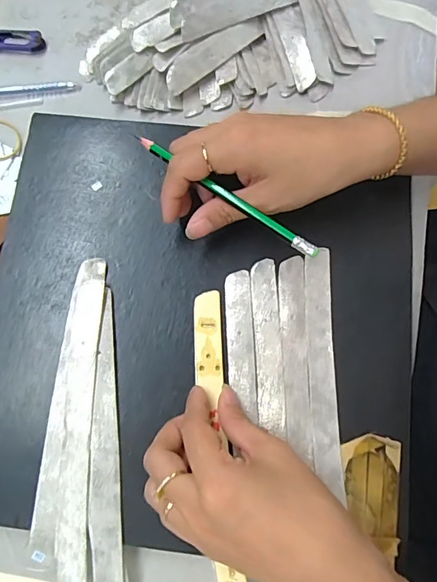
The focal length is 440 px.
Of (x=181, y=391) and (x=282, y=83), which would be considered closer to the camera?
(x=181, y=391)

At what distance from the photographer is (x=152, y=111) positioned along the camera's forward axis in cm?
36.4

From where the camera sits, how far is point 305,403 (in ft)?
1.018

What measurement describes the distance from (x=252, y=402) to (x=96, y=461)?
111 millimetres

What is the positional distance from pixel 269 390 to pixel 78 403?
0.428 ft

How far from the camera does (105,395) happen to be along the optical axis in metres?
0.298

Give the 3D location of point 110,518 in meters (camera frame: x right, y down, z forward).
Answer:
(-0.070, 0.146, 0.286)

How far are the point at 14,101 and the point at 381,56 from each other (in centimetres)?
32.5

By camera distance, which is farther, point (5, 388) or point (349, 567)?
point (5, 388)

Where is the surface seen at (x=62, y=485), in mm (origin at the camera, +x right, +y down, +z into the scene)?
(-102, 126, 284)

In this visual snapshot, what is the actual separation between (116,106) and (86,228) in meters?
0.120

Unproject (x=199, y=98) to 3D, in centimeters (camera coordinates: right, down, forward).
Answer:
(-1.7, -16.6, 37.0)

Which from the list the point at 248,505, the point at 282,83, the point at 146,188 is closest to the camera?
the point at 248,505

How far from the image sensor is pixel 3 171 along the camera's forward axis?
34.4 cm

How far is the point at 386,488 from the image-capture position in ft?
1.002

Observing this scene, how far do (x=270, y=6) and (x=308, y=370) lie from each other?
0.998 ft

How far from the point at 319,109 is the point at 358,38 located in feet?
0.230

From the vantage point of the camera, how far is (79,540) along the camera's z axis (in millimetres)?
282

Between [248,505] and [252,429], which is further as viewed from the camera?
[252,429]

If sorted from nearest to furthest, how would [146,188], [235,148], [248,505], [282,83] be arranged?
[248,505] → [235,148] → [146,188] → [282,83]

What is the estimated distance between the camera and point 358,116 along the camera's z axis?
0.940 ft

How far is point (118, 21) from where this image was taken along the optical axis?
0.383 meters

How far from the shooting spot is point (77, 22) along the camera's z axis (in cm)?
38.0
